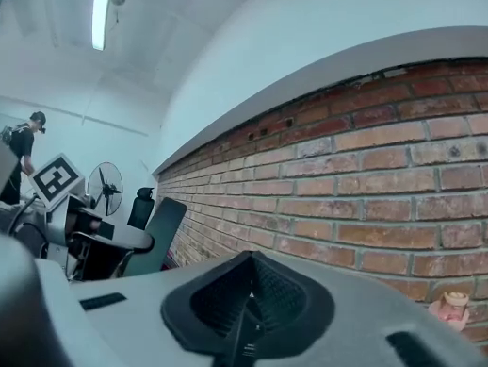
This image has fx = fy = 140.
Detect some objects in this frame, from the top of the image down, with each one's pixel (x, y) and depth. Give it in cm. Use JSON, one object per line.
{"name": "black office chair", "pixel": [143, 205], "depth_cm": 156.3}
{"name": "black office chair", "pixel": [170, 213], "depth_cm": 21.9}

